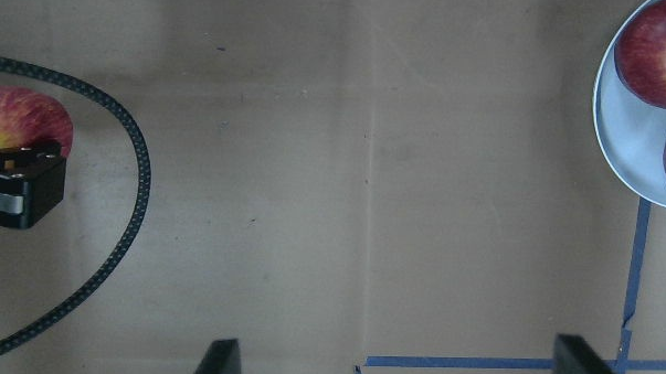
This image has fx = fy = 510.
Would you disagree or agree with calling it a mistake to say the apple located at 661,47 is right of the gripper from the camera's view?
Disagree.
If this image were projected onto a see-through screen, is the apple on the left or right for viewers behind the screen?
Left.
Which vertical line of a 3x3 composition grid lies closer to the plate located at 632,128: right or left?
Right.
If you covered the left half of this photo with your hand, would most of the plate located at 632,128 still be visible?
Yes.
